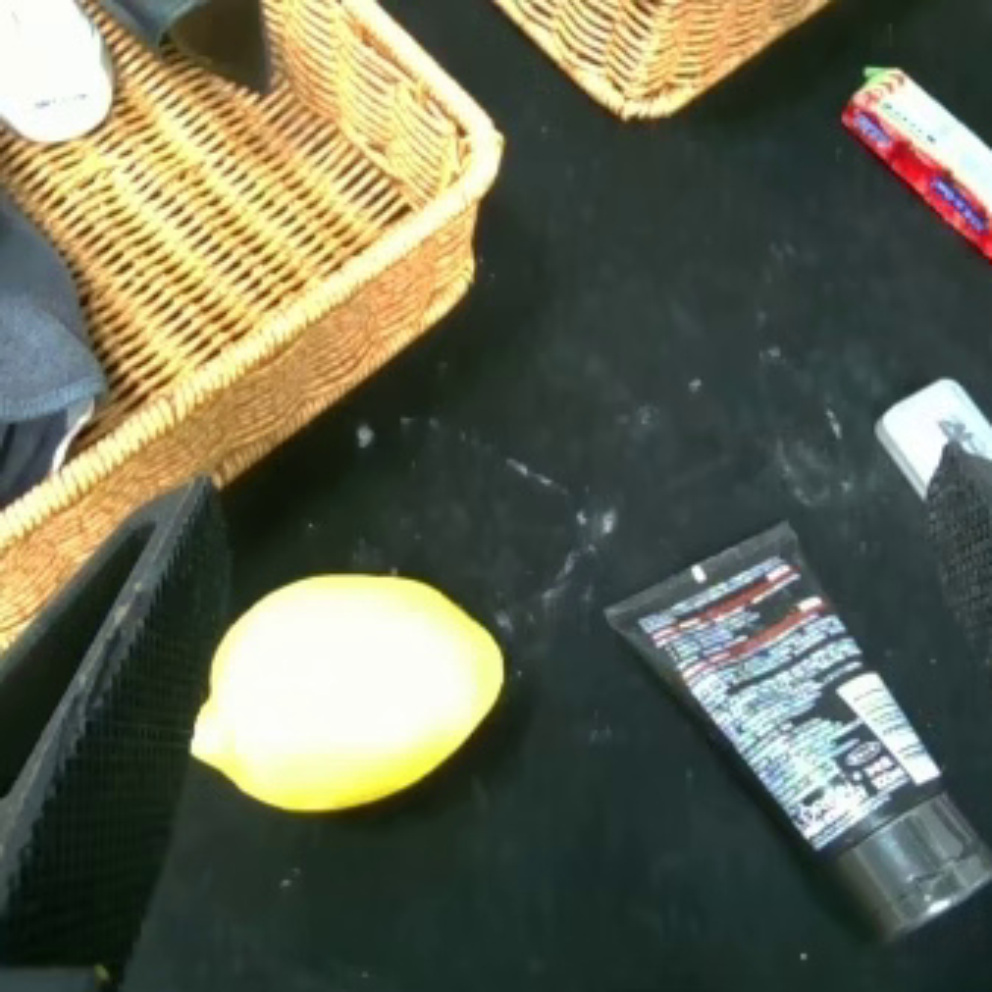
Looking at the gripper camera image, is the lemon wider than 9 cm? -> Nope
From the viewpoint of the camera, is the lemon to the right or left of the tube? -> left
